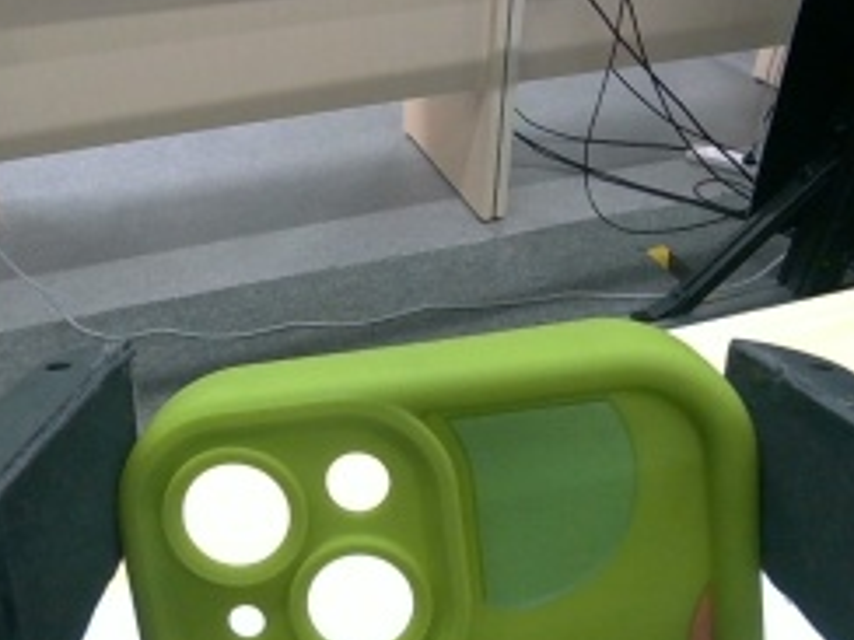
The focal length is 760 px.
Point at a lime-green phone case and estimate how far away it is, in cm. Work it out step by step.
Location: (439, 522)
Endpoints: (124, 533), (757, 533)
Span in the image = 757 - 124 = 633 px
Real span ~ 7.4 cm
Depth = focal length * real span / span in the image = 760 * 7.4 / 633 = 8.9 cm
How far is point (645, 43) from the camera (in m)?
1.59
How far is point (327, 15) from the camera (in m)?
1.42
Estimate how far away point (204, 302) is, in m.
1.59
